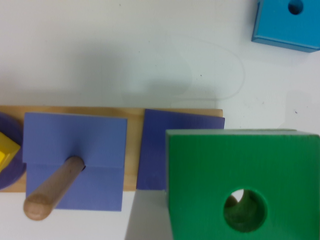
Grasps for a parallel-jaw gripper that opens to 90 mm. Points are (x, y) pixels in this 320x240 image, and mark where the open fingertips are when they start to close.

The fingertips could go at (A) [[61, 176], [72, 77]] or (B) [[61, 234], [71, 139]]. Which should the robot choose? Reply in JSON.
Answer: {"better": "B", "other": "finger_hits_object"}

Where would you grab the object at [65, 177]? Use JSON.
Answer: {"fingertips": [[52, 150], [69, 216]]}

